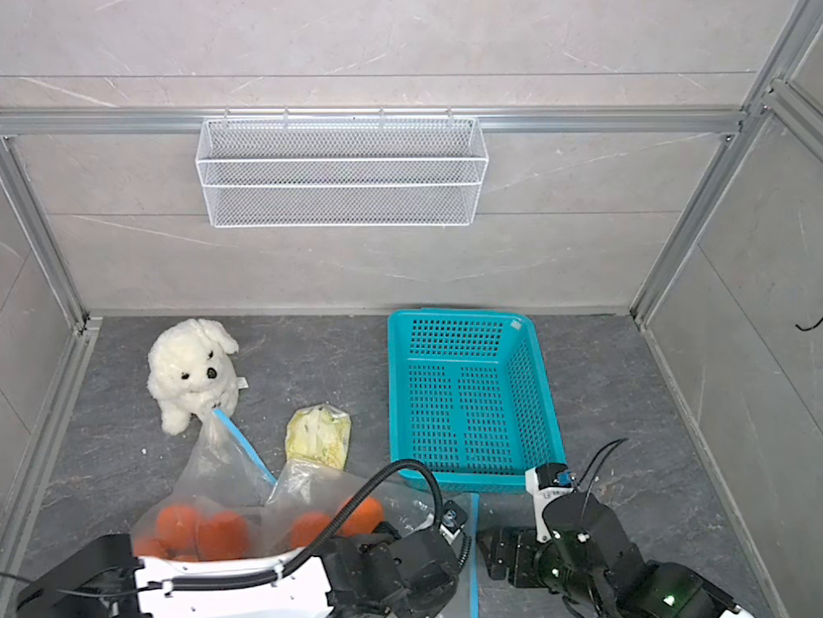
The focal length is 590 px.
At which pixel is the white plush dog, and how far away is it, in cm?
(192, 372), 91.6 cm
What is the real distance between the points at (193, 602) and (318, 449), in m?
0.516
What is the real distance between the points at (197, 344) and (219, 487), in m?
0.244
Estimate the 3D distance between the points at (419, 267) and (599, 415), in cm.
43.5
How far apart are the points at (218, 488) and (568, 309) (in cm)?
81.7
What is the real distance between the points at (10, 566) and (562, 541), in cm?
80.9
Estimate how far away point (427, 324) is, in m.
1.101
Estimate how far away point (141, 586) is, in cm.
44.9
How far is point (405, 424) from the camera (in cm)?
105.3
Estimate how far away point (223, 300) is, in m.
1.254
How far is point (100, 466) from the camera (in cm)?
101.0
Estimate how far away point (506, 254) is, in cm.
115.4
